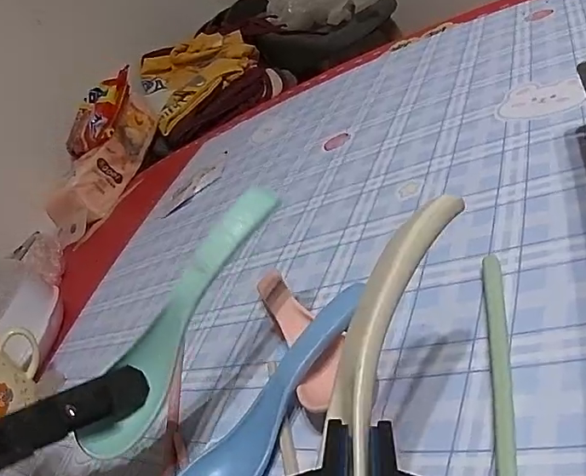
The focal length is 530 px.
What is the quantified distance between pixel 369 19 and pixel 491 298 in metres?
1.009

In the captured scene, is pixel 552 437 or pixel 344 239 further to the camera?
pixel 344 239

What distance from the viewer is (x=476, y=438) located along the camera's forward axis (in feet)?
0.545

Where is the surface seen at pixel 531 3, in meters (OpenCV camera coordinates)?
(0.229, -0.242, 0.449)

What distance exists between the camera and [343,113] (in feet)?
1.633

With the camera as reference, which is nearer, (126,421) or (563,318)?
(563,318)

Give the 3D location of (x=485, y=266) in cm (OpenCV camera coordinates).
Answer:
(8.4, 1.2, 21.9)

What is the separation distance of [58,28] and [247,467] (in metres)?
1.079

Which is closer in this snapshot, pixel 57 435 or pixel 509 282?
pixel 57 435

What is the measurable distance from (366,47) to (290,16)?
18.9cm

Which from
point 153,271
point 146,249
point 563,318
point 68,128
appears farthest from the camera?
point 68,128

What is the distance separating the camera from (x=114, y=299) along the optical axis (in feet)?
1.701

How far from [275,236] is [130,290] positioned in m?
0.197

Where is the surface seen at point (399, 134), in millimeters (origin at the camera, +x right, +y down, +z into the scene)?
(80, -80, 389)

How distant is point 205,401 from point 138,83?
0.994m

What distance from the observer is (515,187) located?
0.255m

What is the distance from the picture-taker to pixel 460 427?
174mm

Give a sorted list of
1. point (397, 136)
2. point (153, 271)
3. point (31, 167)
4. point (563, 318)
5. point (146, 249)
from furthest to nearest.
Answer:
point (31, 167) > point (146, 249) > point (153, 271) > point (397, 136) > point (563, 318)

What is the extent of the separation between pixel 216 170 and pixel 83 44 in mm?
672

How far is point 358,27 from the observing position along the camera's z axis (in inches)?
41.91

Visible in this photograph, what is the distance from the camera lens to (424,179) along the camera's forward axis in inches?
12.50

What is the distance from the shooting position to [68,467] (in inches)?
13.08

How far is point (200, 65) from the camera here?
1.104 metres
